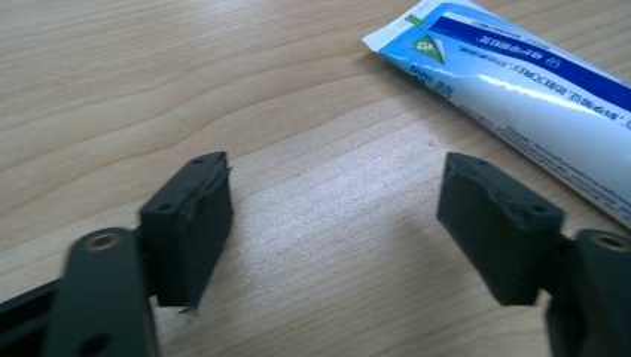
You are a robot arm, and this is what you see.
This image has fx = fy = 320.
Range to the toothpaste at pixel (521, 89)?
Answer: about 112 mm
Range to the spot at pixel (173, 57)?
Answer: about 133 mm
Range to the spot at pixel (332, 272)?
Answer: about 105 mm
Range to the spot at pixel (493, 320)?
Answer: about 103 mm
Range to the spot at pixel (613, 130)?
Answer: about 101 mm
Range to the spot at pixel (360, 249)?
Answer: about 109 mm
